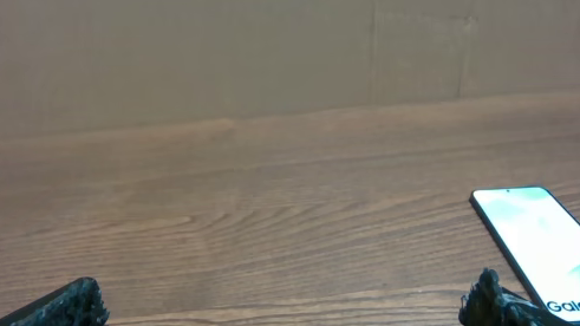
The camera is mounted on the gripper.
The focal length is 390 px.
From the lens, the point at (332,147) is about 513 mm away.
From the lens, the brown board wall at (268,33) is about 571 mm away.
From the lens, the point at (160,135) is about 586 mm away.
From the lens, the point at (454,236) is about 347 mm away.
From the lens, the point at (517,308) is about 78 mm away.
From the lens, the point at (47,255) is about 368 mm away.
